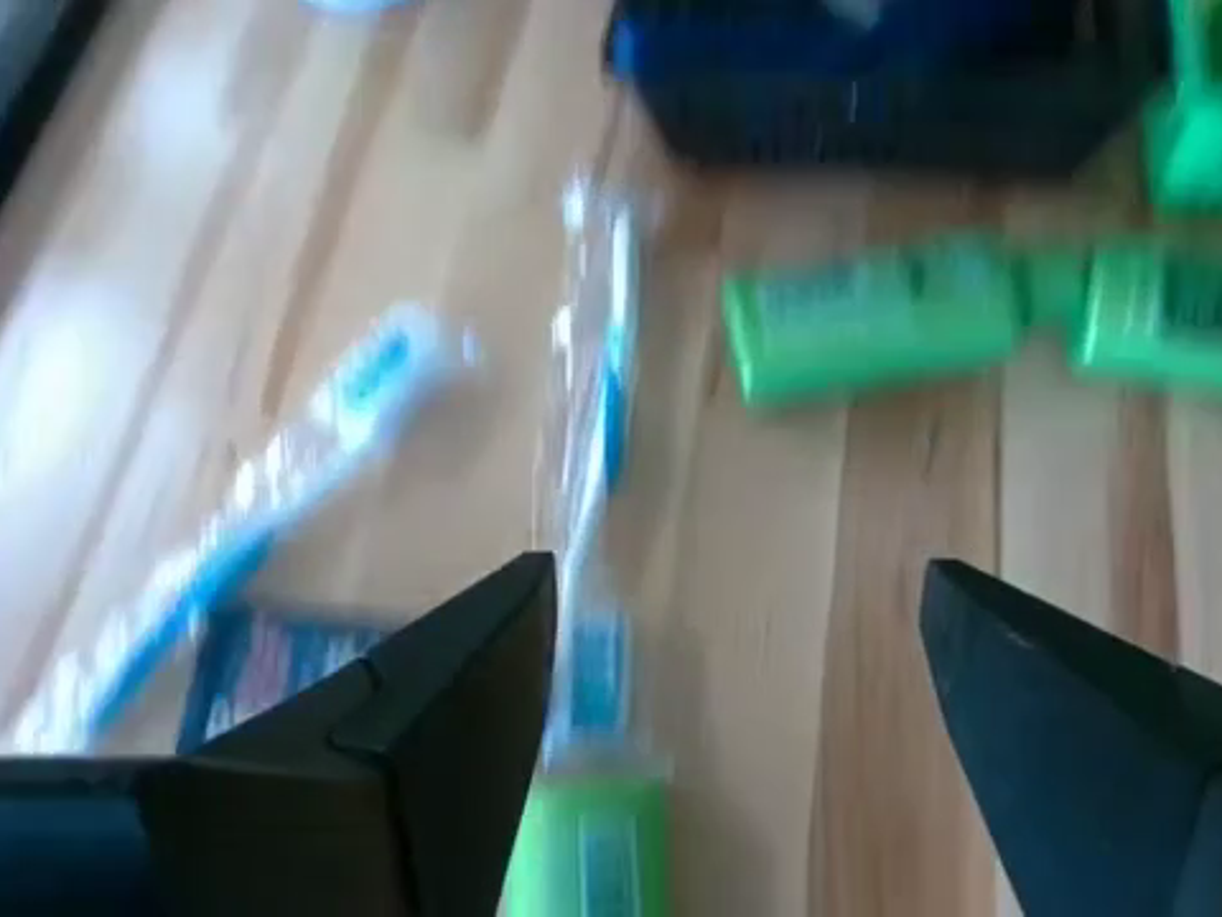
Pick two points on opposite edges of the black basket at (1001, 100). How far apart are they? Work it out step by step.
Physical span ~ 13.7 cm
Edge pixels: (632, 89), (1151, 89)
Span in pixels = 1151 - 632 = 519 px
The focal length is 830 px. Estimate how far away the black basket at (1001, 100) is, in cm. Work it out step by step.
Depth = focal length * physical span / span in pixels = 830 * 13.7 / 519 = 21.9 cm
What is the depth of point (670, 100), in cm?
23.7
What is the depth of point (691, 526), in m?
0.234
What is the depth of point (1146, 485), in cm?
22.3
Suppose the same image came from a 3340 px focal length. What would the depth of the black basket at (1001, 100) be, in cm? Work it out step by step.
Depth = focal length * physical span / span in pixels = 3340 * 13.7 / 519 = 88.2 cm
